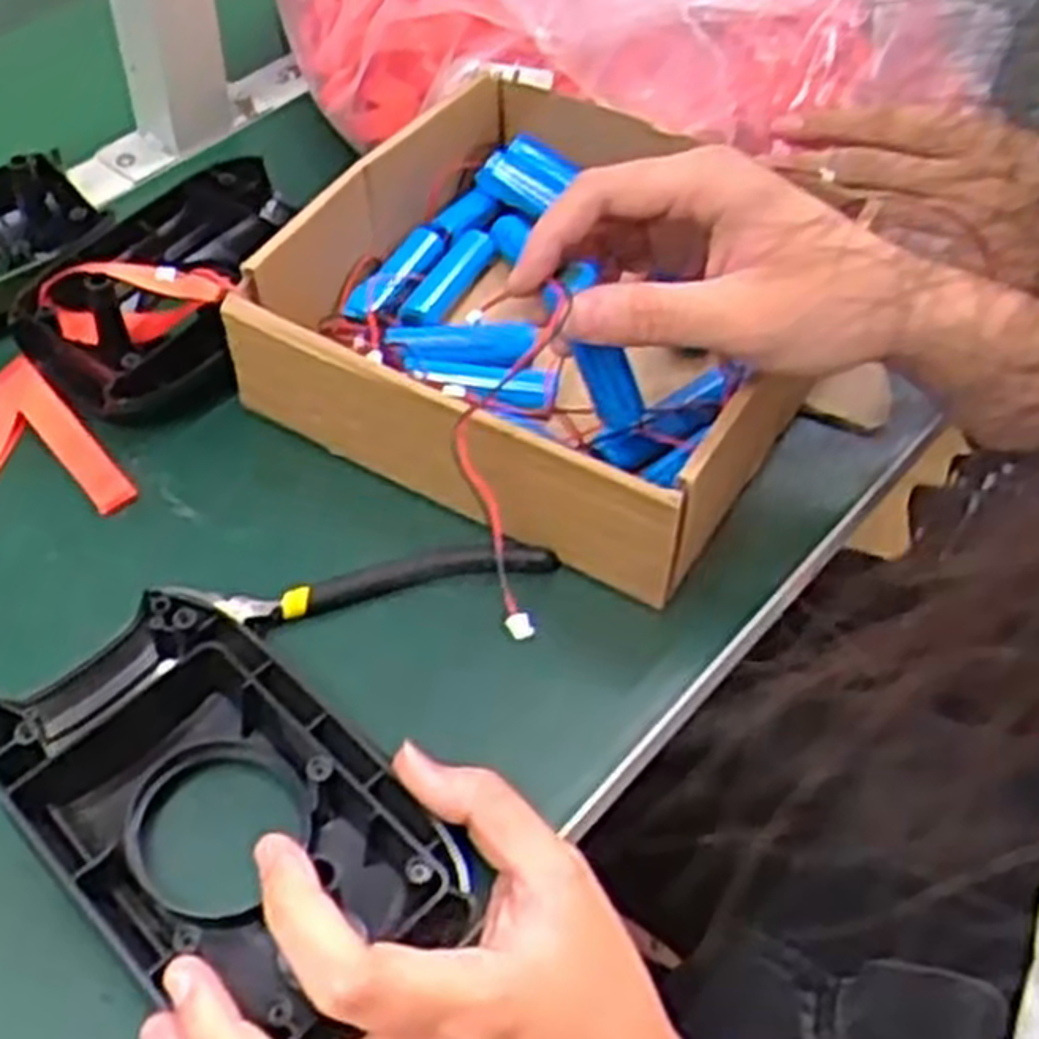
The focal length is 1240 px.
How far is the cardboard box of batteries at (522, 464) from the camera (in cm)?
54.4
